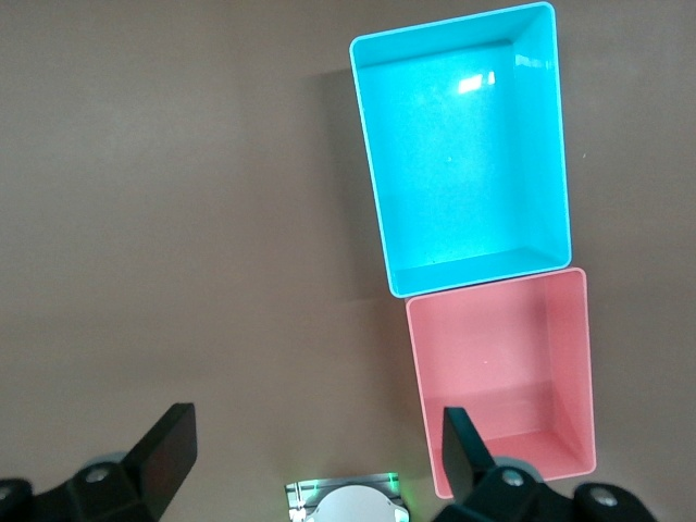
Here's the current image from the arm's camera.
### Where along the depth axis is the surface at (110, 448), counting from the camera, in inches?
27.7

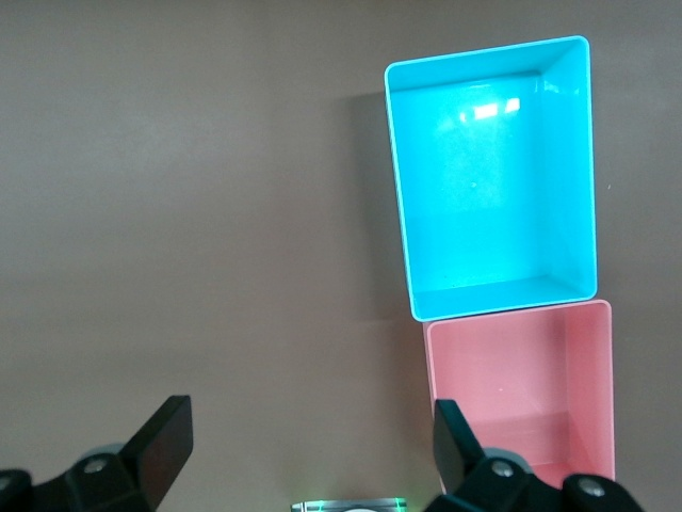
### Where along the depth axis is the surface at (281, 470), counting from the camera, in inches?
27.1

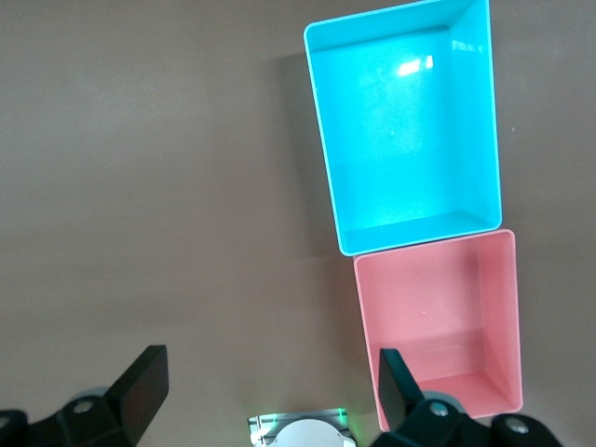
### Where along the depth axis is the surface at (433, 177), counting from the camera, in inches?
24.0

